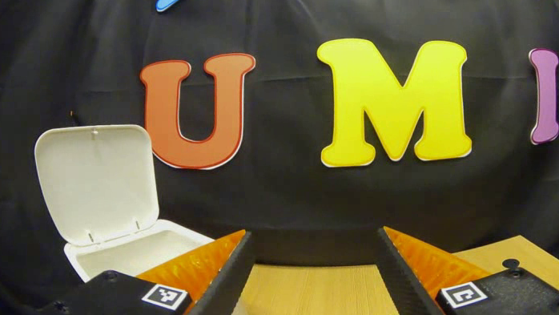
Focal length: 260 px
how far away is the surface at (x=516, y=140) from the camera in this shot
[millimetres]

406 mm.

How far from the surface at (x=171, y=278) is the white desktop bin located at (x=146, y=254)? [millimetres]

350 mm.

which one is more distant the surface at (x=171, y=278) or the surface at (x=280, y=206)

The surface at (x=280, y=206).

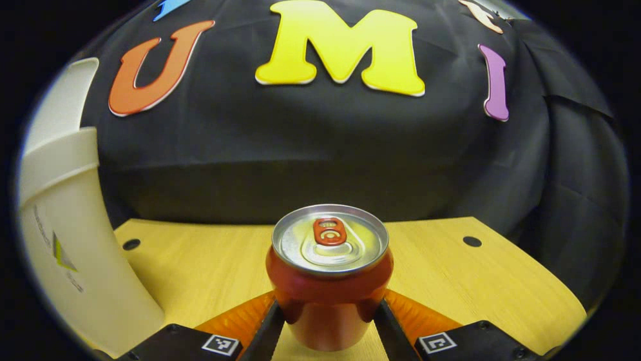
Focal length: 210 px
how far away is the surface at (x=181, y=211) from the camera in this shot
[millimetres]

422 mm.

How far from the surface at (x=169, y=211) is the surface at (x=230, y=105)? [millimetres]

328 mm.

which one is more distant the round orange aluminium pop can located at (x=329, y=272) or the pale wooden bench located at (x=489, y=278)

The pale wooden bench.

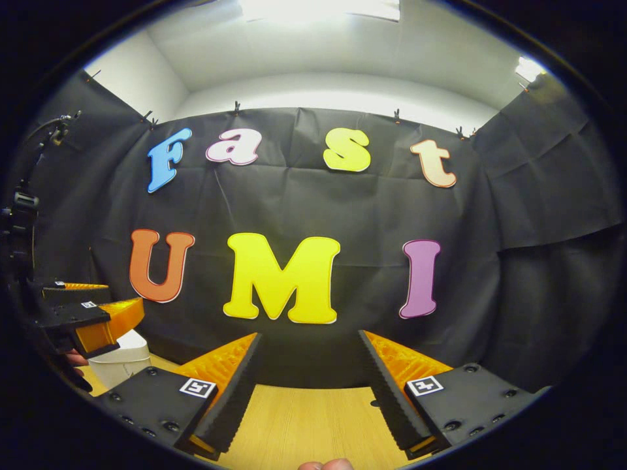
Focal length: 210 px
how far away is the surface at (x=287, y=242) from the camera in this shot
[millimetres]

675 mm.

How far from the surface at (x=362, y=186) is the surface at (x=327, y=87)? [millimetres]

966 mm.

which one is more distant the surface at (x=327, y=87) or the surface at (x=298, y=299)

The surface at (x=327, y=87).

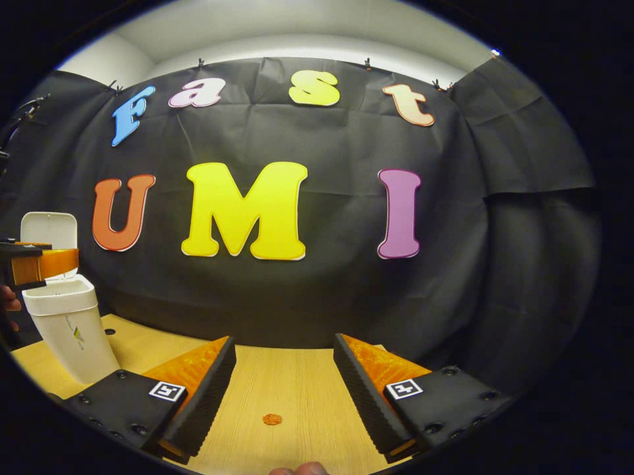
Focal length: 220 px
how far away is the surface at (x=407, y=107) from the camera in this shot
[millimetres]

695 mm.

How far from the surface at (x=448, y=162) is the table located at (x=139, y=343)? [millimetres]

1332 mm.

